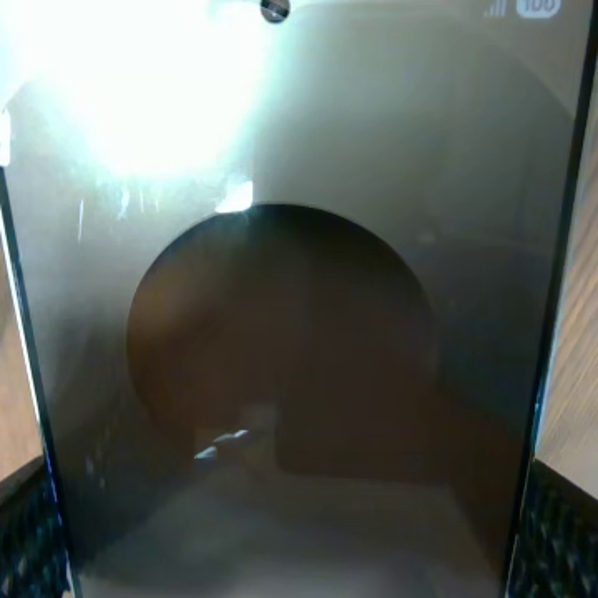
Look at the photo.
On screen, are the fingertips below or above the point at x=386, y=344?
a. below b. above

a. below

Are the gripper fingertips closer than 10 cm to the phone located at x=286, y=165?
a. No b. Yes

b. Yes

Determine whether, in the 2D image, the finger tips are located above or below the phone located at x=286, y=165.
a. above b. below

b. below

